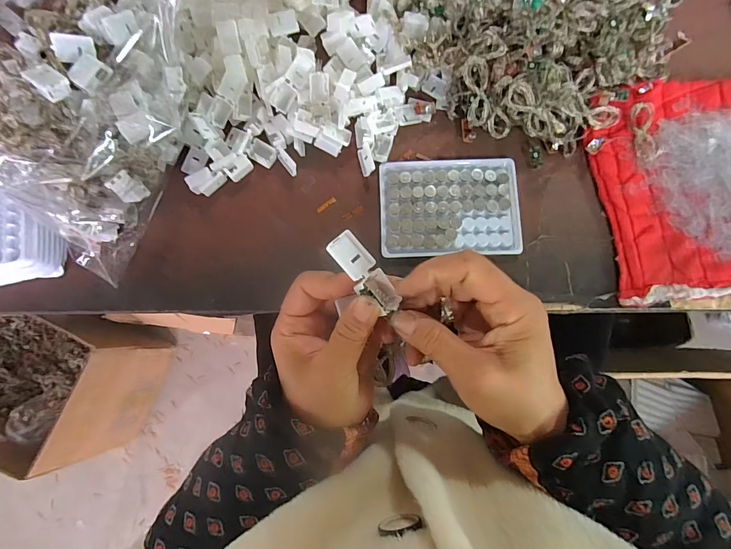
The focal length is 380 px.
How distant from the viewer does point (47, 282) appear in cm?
36.9

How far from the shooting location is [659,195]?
35.5 cm

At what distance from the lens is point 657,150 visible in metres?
0.35

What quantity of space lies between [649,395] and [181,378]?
1148 mm

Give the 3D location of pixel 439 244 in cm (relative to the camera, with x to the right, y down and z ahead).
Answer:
(6.9, -2.8, 35.3)

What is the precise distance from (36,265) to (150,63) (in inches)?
8.13

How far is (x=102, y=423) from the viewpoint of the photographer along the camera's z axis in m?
0.85

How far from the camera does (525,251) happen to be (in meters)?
0.35

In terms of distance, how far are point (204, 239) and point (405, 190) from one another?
0.654ft

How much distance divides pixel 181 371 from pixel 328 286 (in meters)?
0.99

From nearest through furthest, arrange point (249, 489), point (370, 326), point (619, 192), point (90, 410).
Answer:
1. point (370, 326)
2. point (249, 489)
3. point (619, 192)
4. point (90, 410)

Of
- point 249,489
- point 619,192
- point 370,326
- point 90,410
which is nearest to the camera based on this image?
point 370,326

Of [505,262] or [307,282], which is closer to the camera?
[307,282]

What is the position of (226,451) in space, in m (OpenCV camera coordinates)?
(-0.097, 0.124, 0.264)

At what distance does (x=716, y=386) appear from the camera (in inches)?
31.87

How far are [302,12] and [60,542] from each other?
1417 millimetres

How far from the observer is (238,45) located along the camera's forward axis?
1.167ft

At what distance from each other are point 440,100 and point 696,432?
3.085 ft

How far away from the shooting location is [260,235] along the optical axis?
0.37 meters

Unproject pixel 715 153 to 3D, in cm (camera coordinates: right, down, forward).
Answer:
(32.7, -11.3, 35.2)

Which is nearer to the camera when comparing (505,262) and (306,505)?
(306,505)

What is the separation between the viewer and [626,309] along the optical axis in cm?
34.0

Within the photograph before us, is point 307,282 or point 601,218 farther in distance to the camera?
point 601,218
